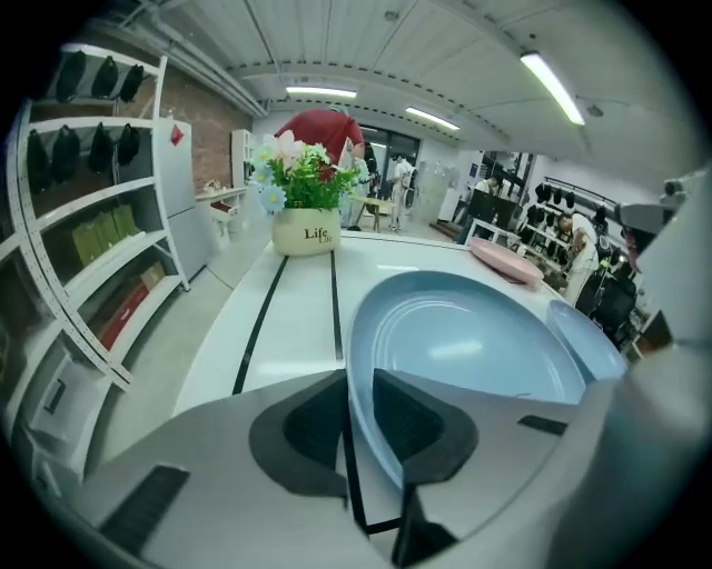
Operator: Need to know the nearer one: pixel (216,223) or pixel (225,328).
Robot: pixel (225,328)
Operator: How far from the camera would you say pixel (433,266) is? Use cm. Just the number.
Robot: 33.4
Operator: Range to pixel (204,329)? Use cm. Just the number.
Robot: 94.1
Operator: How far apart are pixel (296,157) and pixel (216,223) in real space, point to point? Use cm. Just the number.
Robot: 241.5
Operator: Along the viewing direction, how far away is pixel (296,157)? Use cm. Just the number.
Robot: 20.2
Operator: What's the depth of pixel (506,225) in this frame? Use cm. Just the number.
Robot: 211.2
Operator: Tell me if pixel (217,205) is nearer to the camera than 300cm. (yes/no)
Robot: Yes
